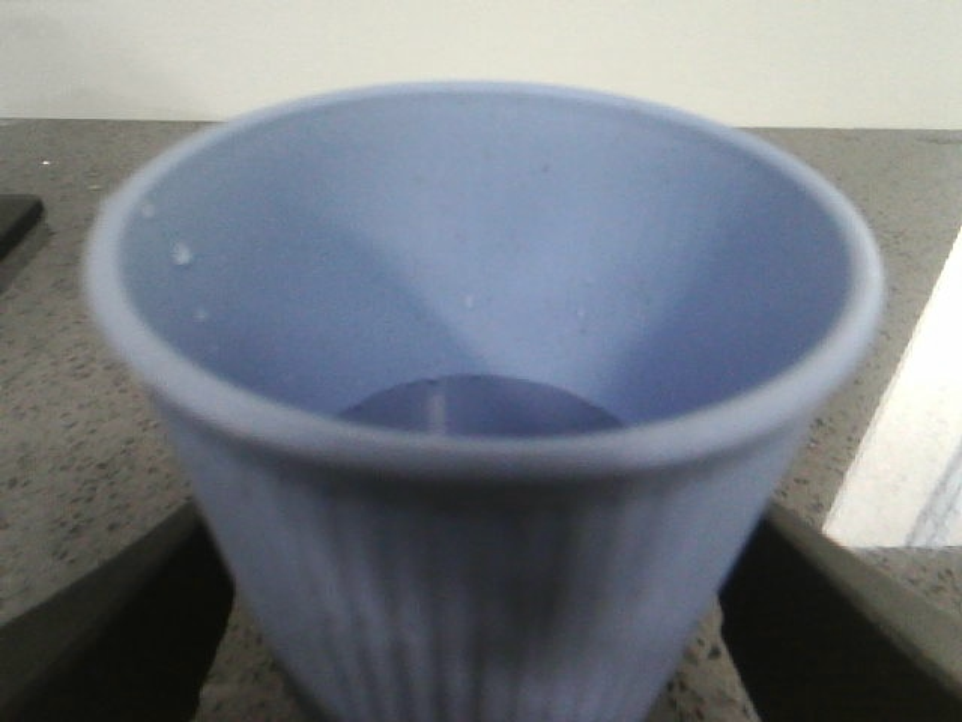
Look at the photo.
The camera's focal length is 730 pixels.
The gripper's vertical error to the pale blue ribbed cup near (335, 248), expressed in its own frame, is four centimetres up.
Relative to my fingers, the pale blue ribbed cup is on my left.
